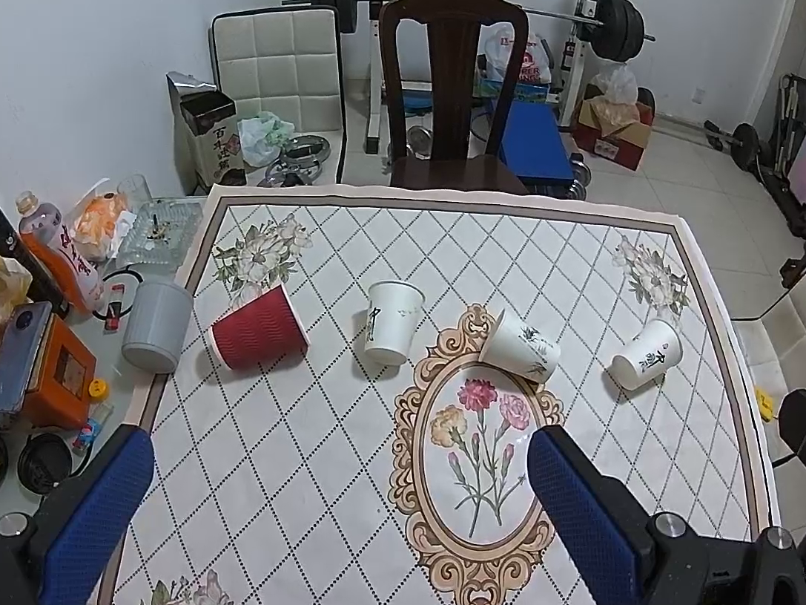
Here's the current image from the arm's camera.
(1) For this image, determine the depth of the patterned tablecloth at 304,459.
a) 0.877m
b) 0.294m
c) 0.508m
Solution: c) 0.508m
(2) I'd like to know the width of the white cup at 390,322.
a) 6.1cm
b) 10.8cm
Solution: a) 6.1cm
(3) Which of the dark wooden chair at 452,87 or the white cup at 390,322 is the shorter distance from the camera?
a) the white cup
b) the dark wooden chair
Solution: a) the white cup
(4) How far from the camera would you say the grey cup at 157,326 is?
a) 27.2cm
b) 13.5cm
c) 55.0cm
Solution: c) 55.0cm
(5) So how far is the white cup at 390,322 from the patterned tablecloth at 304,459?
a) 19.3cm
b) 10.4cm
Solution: a) 19.3cm
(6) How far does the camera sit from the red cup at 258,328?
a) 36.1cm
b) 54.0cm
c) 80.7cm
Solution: b) 54.0cm
